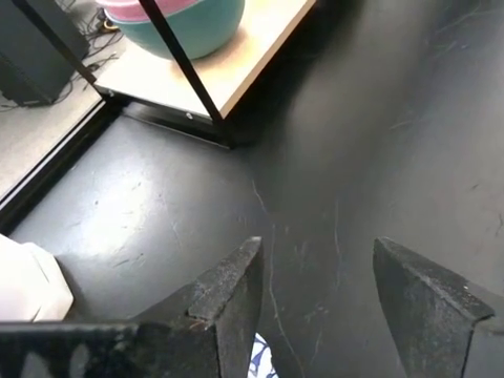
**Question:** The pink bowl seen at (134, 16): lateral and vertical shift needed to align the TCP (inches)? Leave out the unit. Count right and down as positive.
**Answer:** (-5.7, -3.9)

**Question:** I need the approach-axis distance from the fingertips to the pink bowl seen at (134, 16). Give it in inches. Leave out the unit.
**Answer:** 9.2

